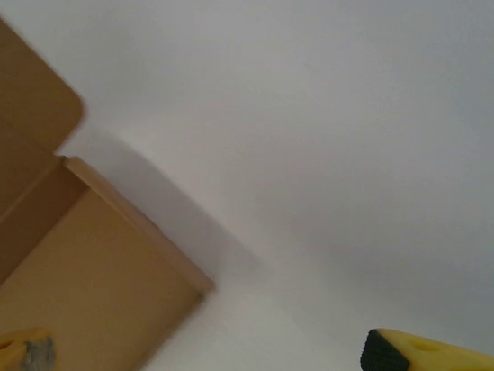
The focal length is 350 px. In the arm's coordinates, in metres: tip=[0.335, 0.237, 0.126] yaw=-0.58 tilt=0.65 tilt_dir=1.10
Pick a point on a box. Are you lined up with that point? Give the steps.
Box: pixel (72, 298)
Spot straight below the gripper: (227, 314)
Offset right in the picture ≈ -0.093 m
Offset up in the picture ≈ 0.009 m
Picture right, in the arm's axes = (cos(yaw), sin(yaw)) = (cos(-0.58), sin(-0.58)) = (0.836, -0.548)
Picture up, in the arm's axes = (-sin(yaw), cos(yaw)) = (0.548, 0.836)
Move = offset right * picture right + offset up * picture up = -0.093 * (0.836, -0.548) + 0.009 * (0.548, 0.836) = (-0.073, 0.058) m
Target = tip + move = (0.335, 0.237) + (-0.073, 0.058) = (0.262, 0.295) m
Distance to move = sqrt((-0.073)^2 + 0.058^2) = 0.093 m
Lined up (within 0.02 m)? 0.093 >= 0.02, so no
